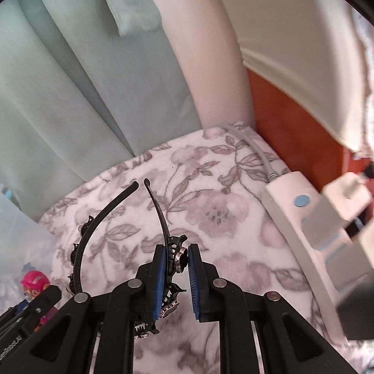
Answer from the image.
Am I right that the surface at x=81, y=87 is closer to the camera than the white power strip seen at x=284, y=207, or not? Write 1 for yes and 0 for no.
0
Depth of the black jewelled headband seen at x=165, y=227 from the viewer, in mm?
Estimated at 141 mm.
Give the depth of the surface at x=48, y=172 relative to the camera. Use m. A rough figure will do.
The surface at x=48, y=172 sits about 0.27 m away.
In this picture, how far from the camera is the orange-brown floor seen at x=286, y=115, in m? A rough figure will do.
Its depth is about 0.16 m.
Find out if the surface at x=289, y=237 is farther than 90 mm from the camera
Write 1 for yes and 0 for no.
1
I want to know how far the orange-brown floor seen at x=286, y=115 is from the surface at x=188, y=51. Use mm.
~166 mm
